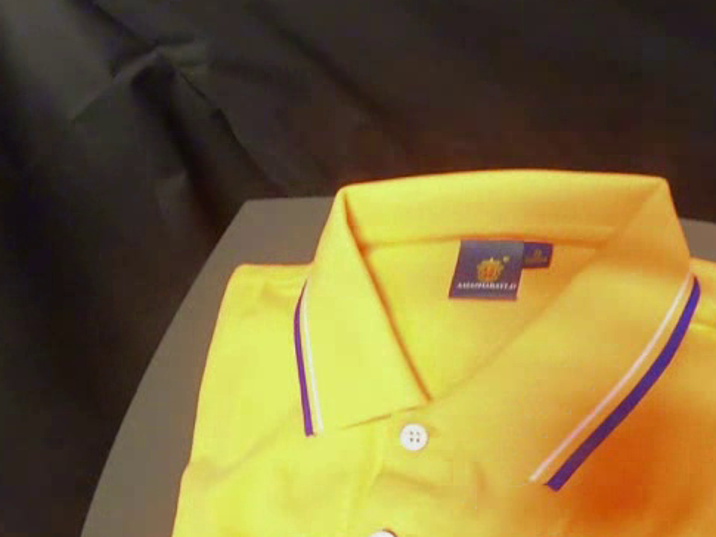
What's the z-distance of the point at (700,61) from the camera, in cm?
46.3 cm
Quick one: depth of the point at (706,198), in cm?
63.5 cm
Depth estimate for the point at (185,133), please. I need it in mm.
787 mm
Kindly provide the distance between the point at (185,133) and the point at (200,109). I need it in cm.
5.7 cm
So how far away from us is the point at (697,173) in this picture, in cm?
60.9 cm
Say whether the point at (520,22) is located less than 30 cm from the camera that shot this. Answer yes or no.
no
